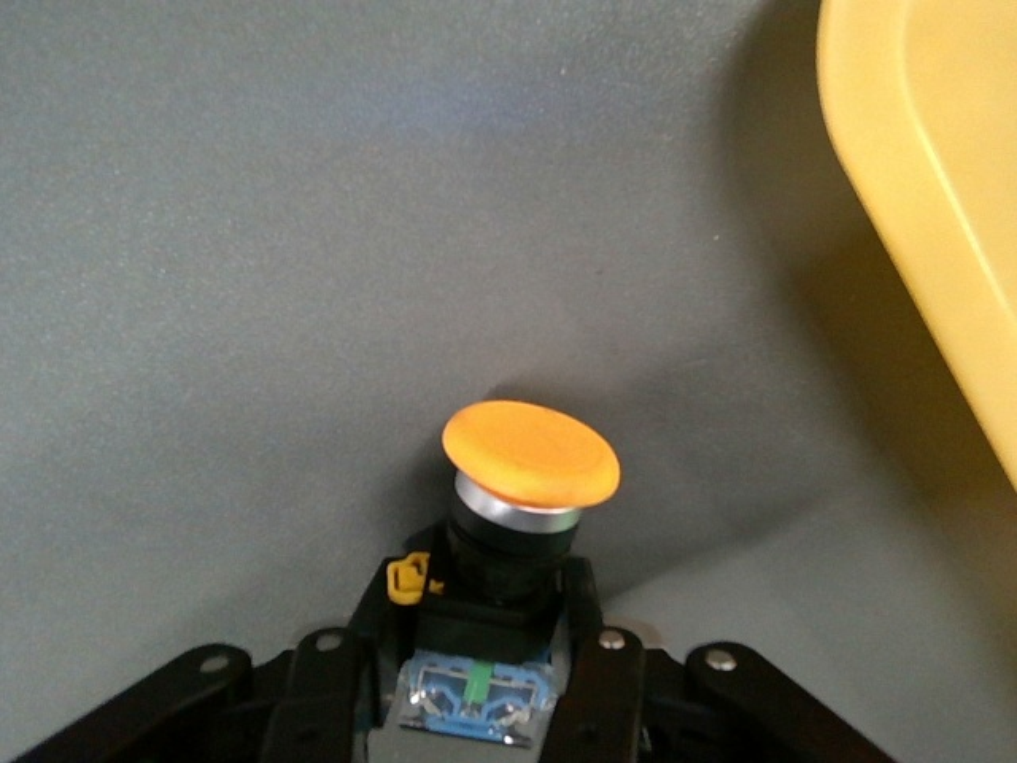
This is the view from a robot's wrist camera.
teleop here, will the yellow-capped button seen at 534,457 fit between the pads at 80 millimetres open?

Yep.

